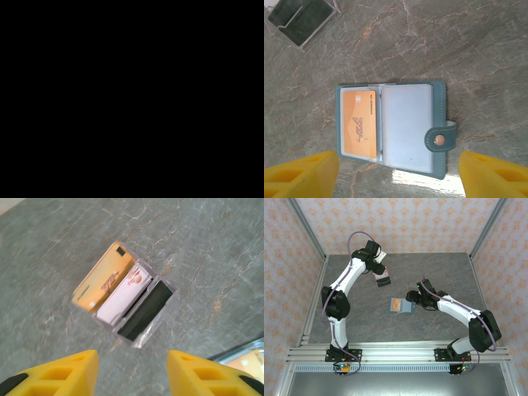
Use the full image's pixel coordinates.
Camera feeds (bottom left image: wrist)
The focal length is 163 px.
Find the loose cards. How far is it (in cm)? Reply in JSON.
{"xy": [124, 293], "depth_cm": 21.8}
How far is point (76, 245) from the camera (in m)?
0.282
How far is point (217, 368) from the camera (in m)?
0.069
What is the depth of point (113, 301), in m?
0.215
